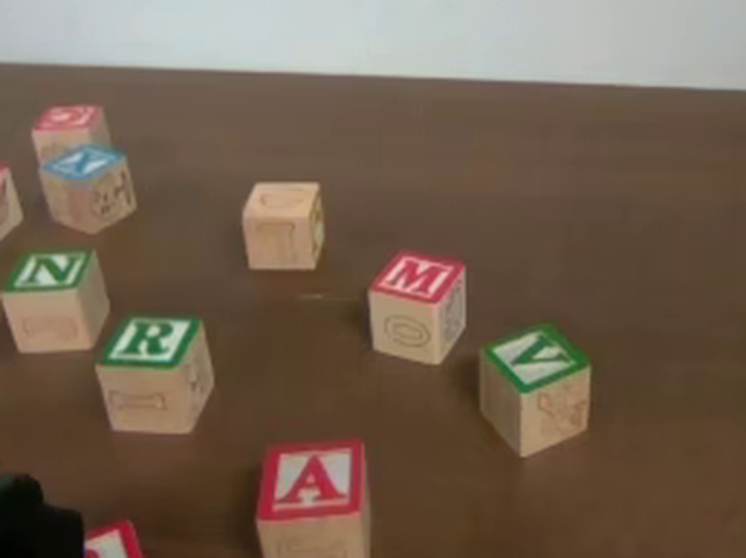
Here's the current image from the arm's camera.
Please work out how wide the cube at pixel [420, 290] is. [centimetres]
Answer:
3.7
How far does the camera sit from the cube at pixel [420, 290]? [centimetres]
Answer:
36.8
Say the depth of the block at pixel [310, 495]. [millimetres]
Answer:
278
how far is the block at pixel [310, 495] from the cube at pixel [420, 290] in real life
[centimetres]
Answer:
10.6
